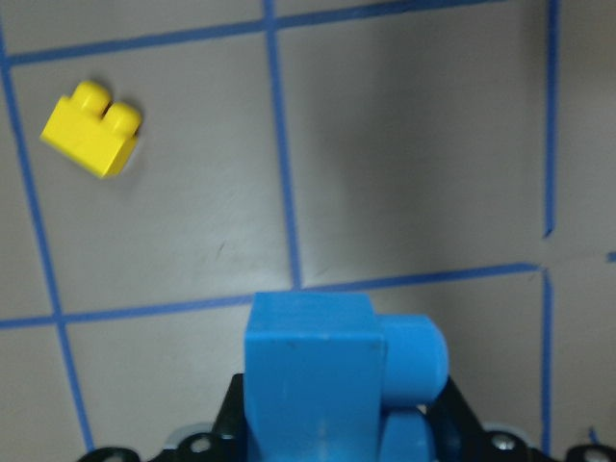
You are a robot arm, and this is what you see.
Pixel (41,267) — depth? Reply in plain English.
449 mm, roughly.
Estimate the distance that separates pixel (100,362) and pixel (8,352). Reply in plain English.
Approximately 98 mm.
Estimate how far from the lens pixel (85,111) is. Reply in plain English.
It's roughly 405 mm from the lens.
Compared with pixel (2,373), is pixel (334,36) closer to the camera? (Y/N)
Y
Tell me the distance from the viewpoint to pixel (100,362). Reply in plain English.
The depth is 466 mm.
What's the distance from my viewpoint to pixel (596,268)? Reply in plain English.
Pixel (596,268) sits about 441 mm away.
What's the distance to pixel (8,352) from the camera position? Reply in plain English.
It's 465 mm away.
